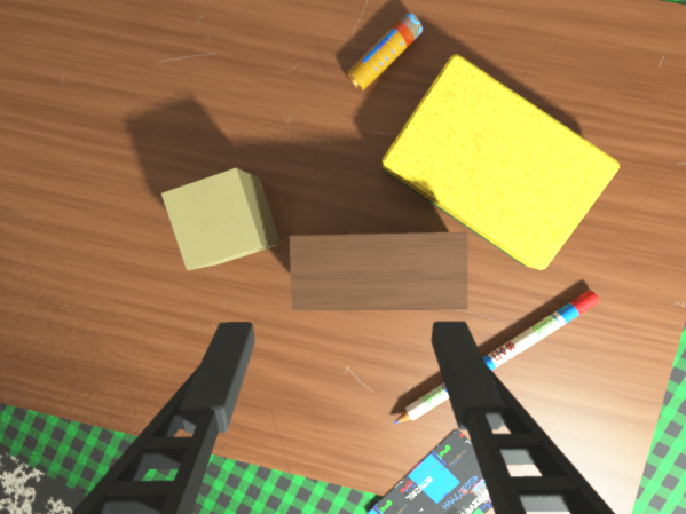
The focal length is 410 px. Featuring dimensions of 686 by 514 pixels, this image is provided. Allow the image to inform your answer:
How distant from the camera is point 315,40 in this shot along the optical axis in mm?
259

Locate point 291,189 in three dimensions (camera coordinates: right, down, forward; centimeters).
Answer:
(-3.3, -4.4, 26.6)

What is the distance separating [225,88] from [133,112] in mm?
63

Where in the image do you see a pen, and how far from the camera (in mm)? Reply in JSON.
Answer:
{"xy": [507, 350], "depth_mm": 252}

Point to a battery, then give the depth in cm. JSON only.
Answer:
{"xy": [385, 52], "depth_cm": 24.2}

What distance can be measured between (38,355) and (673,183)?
17.00 inches

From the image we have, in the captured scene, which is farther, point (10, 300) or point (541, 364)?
point (10, 300)

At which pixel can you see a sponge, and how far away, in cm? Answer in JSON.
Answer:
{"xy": [498, 164], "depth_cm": 22.8}

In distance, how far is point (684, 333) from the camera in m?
0.253

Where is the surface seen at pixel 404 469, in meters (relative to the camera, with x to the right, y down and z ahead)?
(0.042, 0.142, 0.271)

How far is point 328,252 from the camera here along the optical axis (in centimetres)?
21.4

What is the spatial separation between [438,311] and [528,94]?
14.6 cm

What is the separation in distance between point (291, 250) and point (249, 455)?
158mm

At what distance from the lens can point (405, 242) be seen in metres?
0.210

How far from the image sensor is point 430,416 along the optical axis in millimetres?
267

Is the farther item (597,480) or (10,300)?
(10,300)

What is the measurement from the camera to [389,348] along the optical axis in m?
0.267

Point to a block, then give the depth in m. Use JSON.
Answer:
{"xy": [379, 271], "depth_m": 0.212}

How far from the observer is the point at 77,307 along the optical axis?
0.931 ft

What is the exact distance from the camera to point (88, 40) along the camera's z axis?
10.71 inches

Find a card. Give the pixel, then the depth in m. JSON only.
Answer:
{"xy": [436, 493], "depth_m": 0.269}
